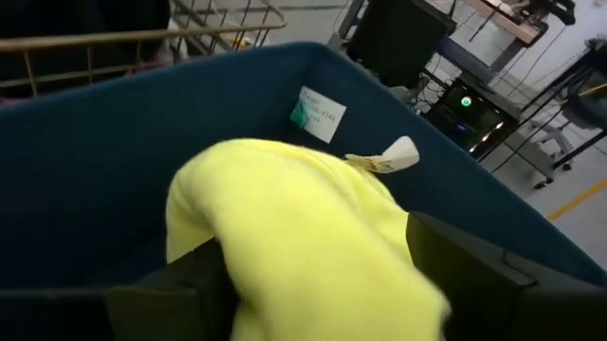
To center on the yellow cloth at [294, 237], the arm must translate left.
